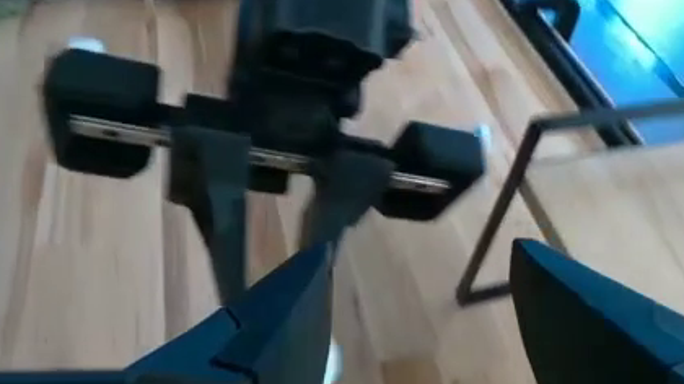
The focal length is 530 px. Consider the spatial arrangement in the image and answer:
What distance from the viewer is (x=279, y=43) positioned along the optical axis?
7.76 inches

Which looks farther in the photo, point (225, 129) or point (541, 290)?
point (225, 129)

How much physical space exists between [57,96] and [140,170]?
0.05m

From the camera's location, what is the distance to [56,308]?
1.202ft

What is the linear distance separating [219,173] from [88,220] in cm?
25.9

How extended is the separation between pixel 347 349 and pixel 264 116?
0.648 feet

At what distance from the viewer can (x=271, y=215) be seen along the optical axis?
1.392ft

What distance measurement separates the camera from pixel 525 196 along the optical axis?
26.9 centimetres

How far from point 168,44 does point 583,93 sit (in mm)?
431

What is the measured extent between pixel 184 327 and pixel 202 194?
0.638ft

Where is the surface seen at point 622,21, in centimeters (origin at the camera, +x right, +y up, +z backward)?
(124.6, 75.4, -221.6)

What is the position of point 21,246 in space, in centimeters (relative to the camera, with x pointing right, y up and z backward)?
(-22.7, -3.8, -39.3)

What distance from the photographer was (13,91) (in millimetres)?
490

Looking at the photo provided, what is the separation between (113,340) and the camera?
35.5 cm

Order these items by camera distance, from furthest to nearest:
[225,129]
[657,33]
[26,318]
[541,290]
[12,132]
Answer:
[657,33] > [12,132] > [26,318] > [225,129] > [541,290]

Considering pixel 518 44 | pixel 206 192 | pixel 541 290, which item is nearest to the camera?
pixel 541 290

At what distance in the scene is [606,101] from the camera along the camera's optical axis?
20.14 inches

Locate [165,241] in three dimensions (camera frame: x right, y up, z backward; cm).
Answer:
(-13.0, -3.6, -40.3)

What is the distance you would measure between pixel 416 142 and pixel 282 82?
67 millimetres

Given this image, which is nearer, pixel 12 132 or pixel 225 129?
pixel 225 129

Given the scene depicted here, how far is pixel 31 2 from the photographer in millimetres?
575

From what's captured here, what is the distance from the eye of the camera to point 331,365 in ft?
1.16

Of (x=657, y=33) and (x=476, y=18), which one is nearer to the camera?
(x=476, y=18)
